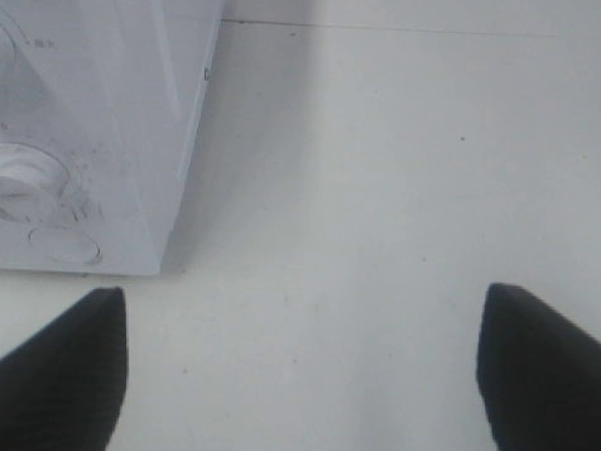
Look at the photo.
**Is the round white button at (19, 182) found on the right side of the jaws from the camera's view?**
no

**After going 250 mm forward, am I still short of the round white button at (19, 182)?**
no

